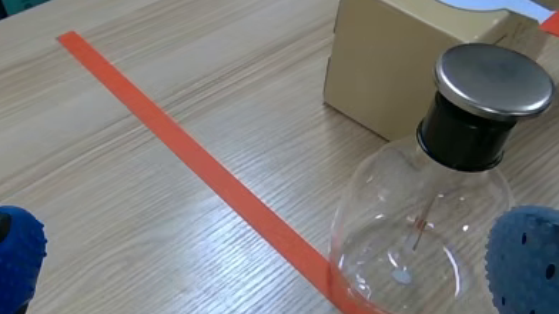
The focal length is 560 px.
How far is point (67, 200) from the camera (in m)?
0.387
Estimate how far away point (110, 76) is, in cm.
47.0
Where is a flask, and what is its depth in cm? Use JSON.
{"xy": [422, 203], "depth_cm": 27.6}
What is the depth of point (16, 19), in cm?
52.4
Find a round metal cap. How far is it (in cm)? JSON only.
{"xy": [492, 82], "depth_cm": 22.8}
